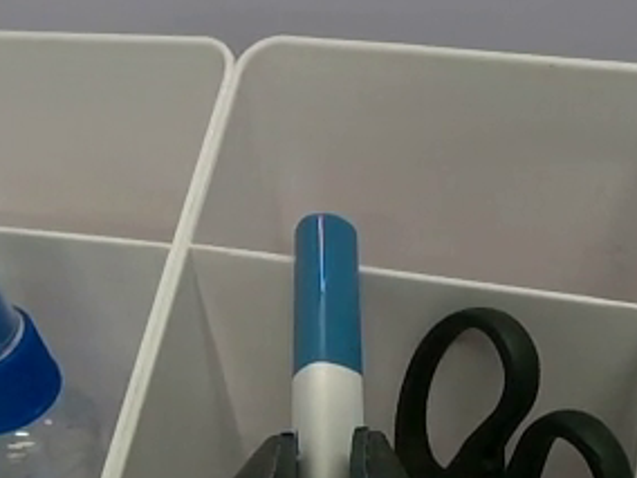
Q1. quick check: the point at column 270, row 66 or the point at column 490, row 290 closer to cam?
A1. point at column 490, row 290

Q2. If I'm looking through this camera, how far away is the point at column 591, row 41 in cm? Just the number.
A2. 39.3

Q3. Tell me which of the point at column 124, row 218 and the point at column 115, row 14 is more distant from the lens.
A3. point at column 115, row 14

